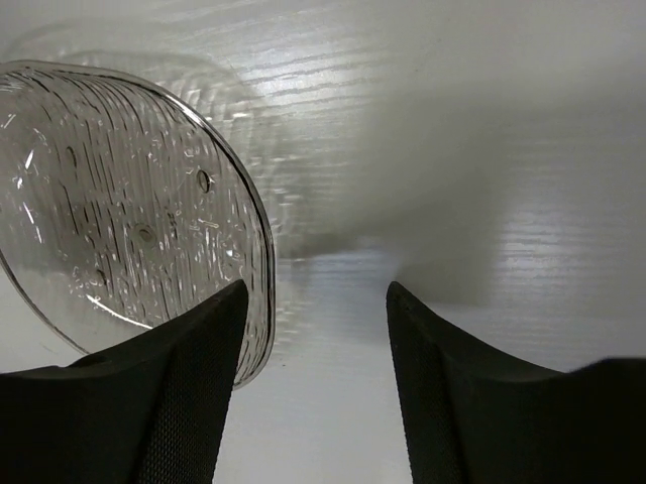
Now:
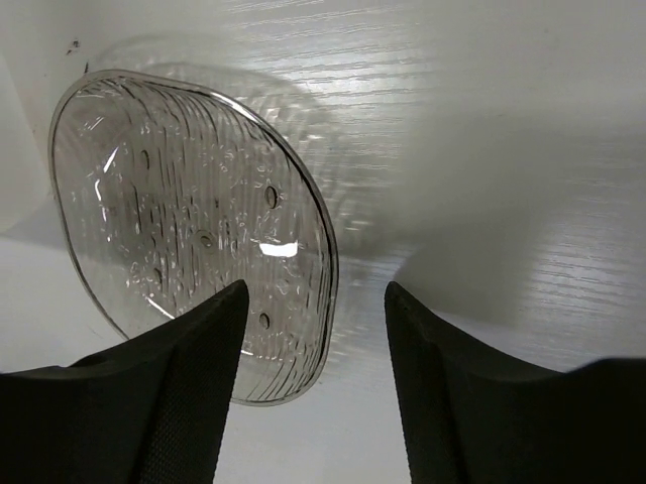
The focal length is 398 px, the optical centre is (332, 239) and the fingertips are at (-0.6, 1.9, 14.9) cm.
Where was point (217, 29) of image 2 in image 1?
[130, 12]
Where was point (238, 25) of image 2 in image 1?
[151, 6]
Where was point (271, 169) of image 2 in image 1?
[199, 153]
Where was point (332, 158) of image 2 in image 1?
[259, 134]
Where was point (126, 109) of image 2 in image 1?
[42, 104]
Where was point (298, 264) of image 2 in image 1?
[238, 246]
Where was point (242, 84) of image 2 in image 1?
[160, 67]
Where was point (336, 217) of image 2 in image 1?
[268, 194]
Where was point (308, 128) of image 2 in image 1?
[232, 107]
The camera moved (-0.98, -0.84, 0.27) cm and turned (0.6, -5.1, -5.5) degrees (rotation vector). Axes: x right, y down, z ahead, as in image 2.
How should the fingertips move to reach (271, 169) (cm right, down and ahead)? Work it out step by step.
In image 1: (199, 153)
Lens distortion: small
Without the rotation = (199, 153) rotated by (-0.6, 5.1, 5.5) degrees = (246, 149)
Parallax in x = 246 - 271 = -25 px
Pixels from centre = 246 - 332 = -86 px
Depth = (focal length * move right - pixels from centre * move ahead) / parallax = (398 * (-0.98) - (-86) * 0.27) / (-25) = (-390.04 - (-23.22)) / (-25) = -366.82 / (-25) = 14.7 cm
Right of the camera = (x - centre x) * depth / focal length = (271 - 332) * 14.7 / 398 = -2.3 cm
Down from the camera = (y - centre y) * depth / focal length = (169 - 239) * 14.7 / 398 = -2.6 cm
Offset = (right, down, depth) - fingertips = (-2.3, -2.6, 14.7) - (-0.6, 1.9, 14.9) = (-1.7, -4.5, -0.2) cm
Between the fingers? no
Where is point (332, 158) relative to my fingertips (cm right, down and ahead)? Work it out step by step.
In image 1: (259, 134)
Lens distortion: small
Without the rotation = (259, 134) rotated by (-0.6, 5.1, 5.5) degrees = (305, 135)
Parallax in x = 305 - 332 = -27 px
Pixels from centre = 305 - 332 = -27 px
Depth = (focal length * move right - pixels from centre * move ahead) / parallax = (398 * (-0.98) - (-27) * 0.27) / (-27) = (-390.04 - (-7.29)) / (-27) = -382.75 / (-27) = 14.2 cm
Right of the camera = (x - centre x) * depth / focal length = (332 - 332) * 14.2 / 398 = 0.0 cm
Down from the camera = (y - centre y) * depth / focal length = (158 - 239) * 14.2 / 398 = -2.9 cm
Offset = (right, down, depth) - fingertips = (0.0, -2.9, 14.2) - (-0.6, 1.9, 14.9) = (0.6, -4.8, -0.7) cm
Between the fingers? no
